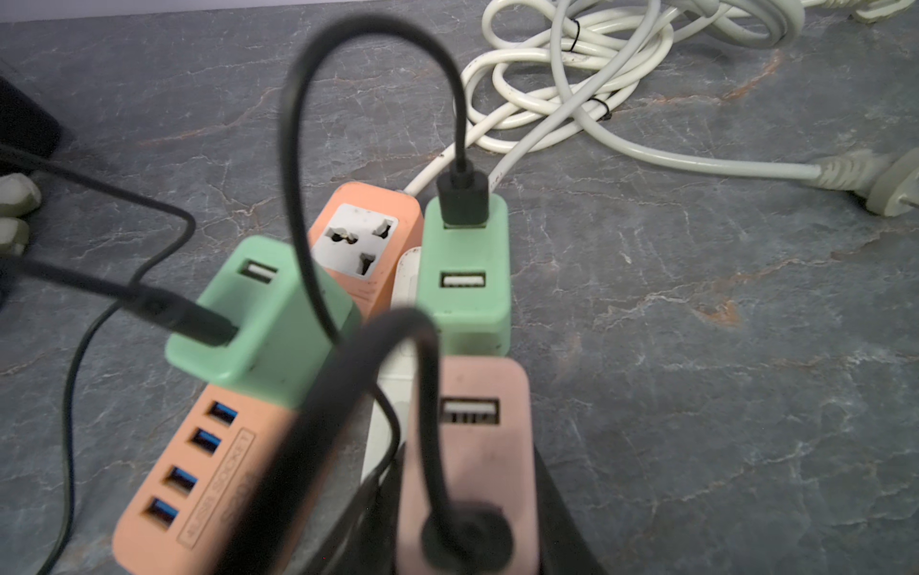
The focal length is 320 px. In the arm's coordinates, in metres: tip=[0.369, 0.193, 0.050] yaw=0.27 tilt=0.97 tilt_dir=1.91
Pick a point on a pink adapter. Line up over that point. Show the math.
Pink adapter: pixel (501, 473)
Where the gripper would land: (474, 464)
Gap right in the image ≈ 0.012 m
Gap up in the image ≈ -0.002 m
Image right, in the arm's axes = (cos(yaw), sin(yaw)) = (cos(0.27), sin(0.27)) = (0.964, 0.267)
Image up, in the arm's axes = (-sin(yaw), cos(yaw)) = (-0.267, 0.964)
Move = gap right × image right + gap up × image up = 0.012 × (0.964, 0.267) + (-0.002) × (-0.267, 0.964) = (0.012, 0.001) m
Goal = tip + move = (0.369, 0.193) + (0.012, 0.001) = (0.381, 0.194) m
Distance to move = √(0.012² + 0.001²) = 0.012 m
Lined up already (within 0.02 m)? 0.012 < 0.02, so yes
